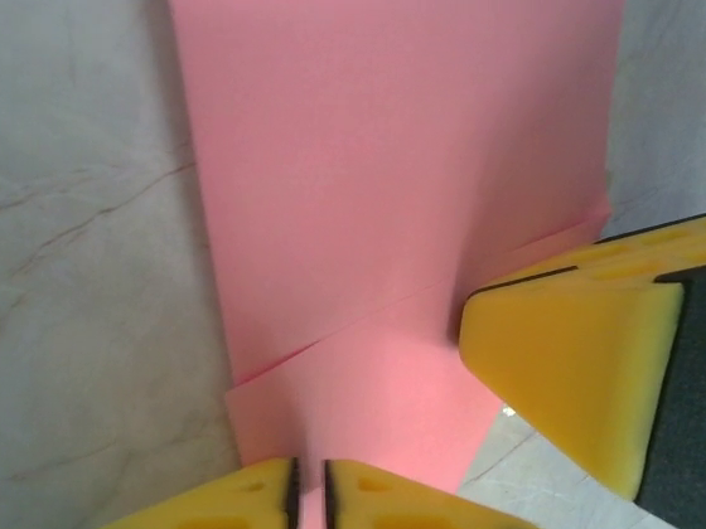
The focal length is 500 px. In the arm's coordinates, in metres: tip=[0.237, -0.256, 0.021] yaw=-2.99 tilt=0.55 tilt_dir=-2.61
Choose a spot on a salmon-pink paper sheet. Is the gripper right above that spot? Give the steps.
Salmon-pink paper sheet: pixel (399, 145)
Where the gripper would land: (301, 474)
Gap right in the picture ≈ 0.019 m
Gap up in the picture ≈ 0.062 m
Picture right, in the arm's axes = (cos(yaw), sin(yaw)) = (cos(-2.99), sin(-2.99)) = (-0.989, -0.151)
Picture up, in the arm's axes = (-sin(yaw), cos(yaw)) = (0.151, -0.989)
Move = gap right * picture right + gap up * picture up = 0.019 * (-0.989, -0.151) + 0.062 * (0.151, -0.989) = (-0.009, -0.064) m
Target = tip + move = (0.237, -0.256) + (-0.009, -0.064) = (0.228, -0.320) m
Distance to move = sqrt((-0.009)^2 + (-0.064)^2) = 0.065 m
Lined up (within 0.02 m)? 0.065 >= 0.02, so no
